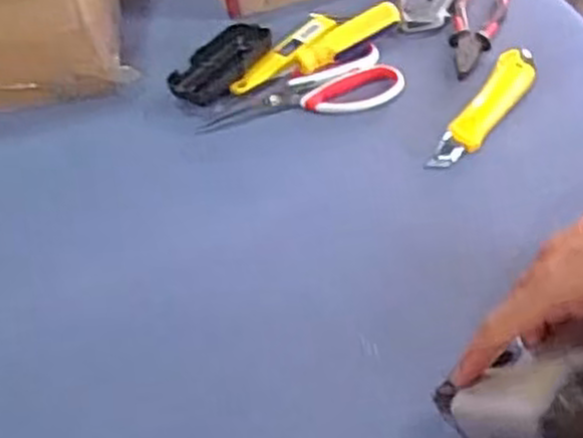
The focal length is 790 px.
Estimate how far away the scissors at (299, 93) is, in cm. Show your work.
Edge pixels: (201, 130), (380, 56)
Physical size across the view ≈ 17.8 cm
Size in pixels = √((380 − 201)² + (130 − 56)²) = 194 px
Depth = focal length × physical size / size in pixels = 790 × 17.8 / 194 = 72.5 cm
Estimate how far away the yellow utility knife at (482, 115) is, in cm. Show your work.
Edge pixels: (529, 51), (444, 168)
Physical size across the view ≈ 12.9 cm
Size in pixels = √((529 − 444)² + (168 − 51)²) = 145 px
Depth = focal length × physical size / size in pixels = 790 × 12.9 / 145 = 70.3 cm
